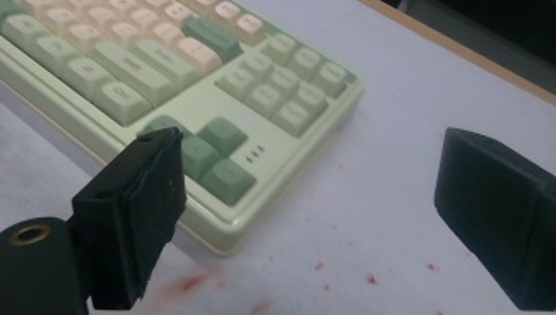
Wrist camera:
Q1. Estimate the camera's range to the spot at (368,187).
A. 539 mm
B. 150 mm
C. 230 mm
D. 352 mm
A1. C.

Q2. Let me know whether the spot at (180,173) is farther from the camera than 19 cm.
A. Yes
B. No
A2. B.

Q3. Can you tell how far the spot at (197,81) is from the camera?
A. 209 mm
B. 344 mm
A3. A.

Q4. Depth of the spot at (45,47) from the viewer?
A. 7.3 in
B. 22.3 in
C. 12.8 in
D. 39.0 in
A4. A.

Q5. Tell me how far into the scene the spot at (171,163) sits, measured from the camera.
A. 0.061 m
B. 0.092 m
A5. B.

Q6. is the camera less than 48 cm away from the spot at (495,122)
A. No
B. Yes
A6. B.

